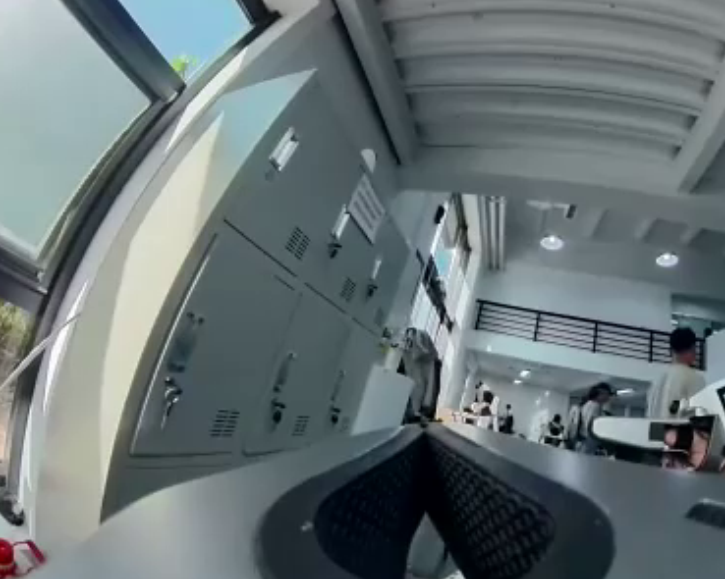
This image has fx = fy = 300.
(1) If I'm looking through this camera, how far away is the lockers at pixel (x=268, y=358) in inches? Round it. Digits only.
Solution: 28
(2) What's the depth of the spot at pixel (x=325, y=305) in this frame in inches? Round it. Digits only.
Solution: 35
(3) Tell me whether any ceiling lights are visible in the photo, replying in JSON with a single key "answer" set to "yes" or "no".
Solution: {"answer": "yes"}
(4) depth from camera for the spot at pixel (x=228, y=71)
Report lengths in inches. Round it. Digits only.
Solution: 39
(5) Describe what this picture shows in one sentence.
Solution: A tilted wide-angle view of a bright indoor workspace shows grey metal storage units beside a window, a black gripper in the foreground, and several people in the background near a balcony with a dark railing.
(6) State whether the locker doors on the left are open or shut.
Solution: The locker doors are shut.
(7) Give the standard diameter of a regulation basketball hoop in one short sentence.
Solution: A regulation basketball hoop is 18 inches (about 46 cm) in diameter.
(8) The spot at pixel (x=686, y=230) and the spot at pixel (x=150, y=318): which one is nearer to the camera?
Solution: spot at pixel (x=150, y=318)
